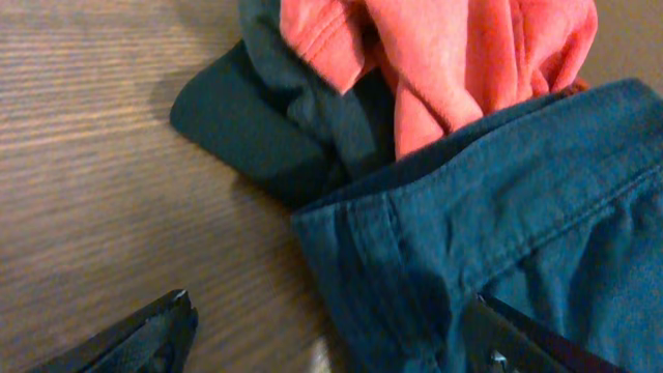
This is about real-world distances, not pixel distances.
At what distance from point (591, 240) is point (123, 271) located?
150mm

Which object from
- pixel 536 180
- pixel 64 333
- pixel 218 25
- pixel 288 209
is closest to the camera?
pixel 64 333

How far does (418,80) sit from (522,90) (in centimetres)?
5.1

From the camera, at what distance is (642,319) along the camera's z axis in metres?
0.10

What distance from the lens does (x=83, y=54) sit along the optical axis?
0.12 meters

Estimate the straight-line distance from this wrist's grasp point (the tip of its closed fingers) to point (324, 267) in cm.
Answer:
1.3

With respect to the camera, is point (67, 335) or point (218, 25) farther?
point (218, 25)

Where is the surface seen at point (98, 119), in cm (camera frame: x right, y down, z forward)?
(-8.1, -2.3, 11.7)

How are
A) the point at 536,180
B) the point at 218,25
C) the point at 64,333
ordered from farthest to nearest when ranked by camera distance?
the point at 218,25 → the point at 536,180 → the point at 64,333

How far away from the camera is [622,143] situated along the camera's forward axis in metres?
0.13

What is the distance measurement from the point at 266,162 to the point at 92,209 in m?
0.06

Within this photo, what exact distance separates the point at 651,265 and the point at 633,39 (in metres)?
0.21

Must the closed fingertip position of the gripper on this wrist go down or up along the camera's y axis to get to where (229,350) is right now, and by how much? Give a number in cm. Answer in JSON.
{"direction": "down", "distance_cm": 1.8}

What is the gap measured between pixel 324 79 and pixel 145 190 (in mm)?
74

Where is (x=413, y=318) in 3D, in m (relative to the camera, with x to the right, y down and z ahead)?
(0.025, 0.039, 0.099)

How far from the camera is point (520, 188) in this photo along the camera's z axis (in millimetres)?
114

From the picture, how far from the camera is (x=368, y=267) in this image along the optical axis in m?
0.10

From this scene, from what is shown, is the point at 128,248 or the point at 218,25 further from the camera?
the point at 218,25

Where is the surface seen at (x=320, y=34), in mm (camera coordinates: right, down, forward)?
(-3, -53, 118)

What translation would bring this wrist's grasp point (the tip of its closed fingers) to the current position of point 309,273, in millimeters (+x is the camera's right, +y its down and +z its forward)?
(-7, -1, 35)

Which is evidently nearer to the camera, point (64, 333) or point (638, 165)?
point (64, 333)

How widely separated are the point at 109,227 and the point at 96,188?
14 mm

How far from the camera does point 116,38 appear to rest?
0.439 feet

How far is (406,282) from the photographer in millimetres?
100

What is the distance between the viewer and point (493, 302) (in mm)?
84

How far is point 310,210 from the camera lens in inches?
4.15

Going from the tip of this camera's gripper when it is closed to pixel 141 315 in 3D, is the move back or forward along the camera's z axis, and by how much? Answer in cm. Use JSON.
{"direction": "back", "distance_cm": 2.1}
